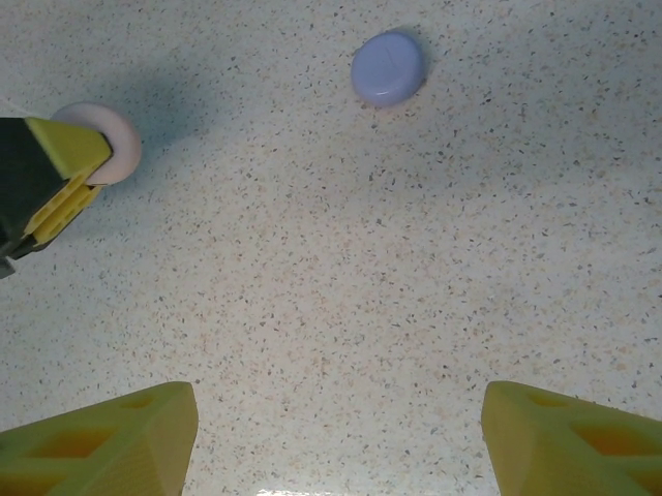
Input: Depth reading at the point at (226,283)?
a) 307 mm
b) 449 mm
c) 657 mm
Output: a
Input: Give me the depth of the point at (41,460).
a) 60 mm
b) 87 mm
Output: a
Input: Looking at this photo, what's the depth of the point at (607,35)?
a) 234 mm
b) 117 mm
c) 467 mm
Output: a
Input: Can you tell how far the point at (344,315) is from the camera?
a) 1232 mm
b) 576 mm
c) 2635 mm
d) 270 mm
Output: d
